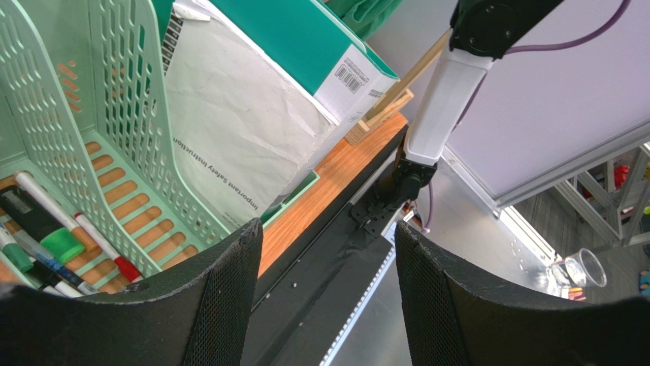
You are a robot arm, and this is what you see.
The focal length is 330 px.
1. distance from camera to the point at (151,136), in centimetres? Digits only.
35.8
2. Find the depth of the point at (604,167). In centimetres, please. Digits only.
306.7
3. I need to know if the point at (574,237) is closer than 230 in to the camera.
Yes
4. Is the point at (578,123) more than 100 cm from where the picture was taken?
No
